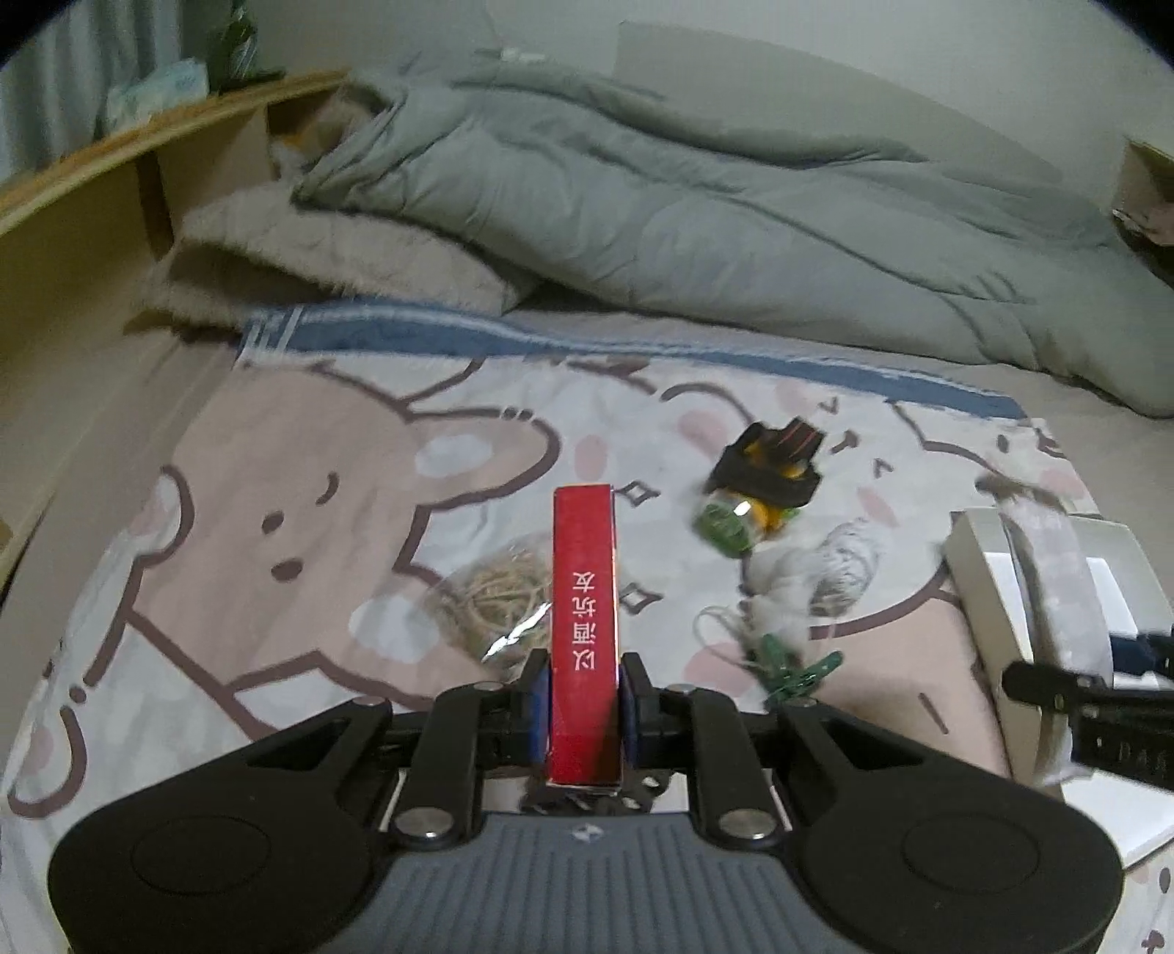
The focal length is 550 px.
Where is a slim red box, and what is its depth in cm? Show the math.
Position in the image: (582, 587)
Endpoints: (549, 636), (617, 636)
Apparent span = 617 - 549 = 68 px
True span ≈ 1.7 cm
Depth = focal length * true span / apparent span = 550 * 1.7 / 68 = 13.8 cm
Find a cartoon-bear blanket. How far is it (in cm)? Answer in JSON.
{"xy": [293, 478], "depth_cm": 40.1}
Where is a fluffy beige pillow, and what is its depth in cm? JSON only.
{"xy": [316, 257], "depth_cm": 47.8}
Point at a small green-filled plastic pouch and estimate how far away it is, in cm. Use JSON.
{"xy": [734, 521], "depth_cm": 38.0}
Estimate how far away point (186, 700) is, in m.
0.263
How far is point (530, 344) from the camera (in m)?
0.536
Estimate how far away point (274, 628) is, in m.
0.312
